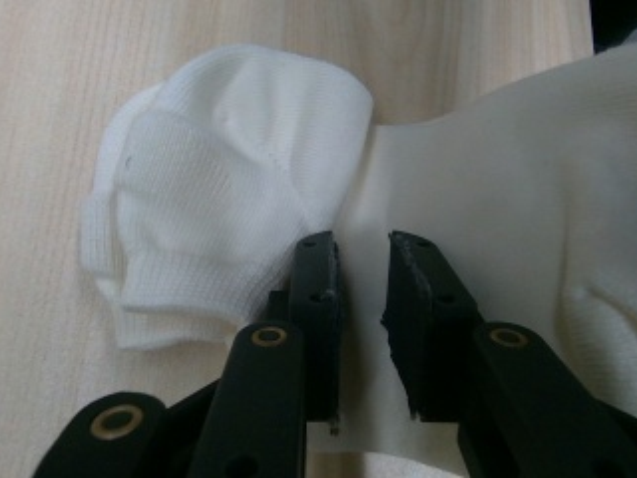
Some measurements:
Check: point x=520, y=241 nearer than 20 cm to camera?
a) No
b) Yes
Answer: b
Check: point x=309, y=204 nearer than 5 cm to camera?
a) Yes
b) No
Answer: b
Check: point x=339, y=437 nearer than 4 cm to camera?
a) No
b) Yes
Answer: a
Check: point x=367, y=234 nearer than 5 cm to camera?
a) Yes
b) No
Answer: b
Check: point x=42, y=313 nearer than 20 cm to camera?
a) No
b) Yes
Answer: b
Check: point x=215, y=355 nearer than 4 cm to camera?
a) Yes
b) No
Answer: b
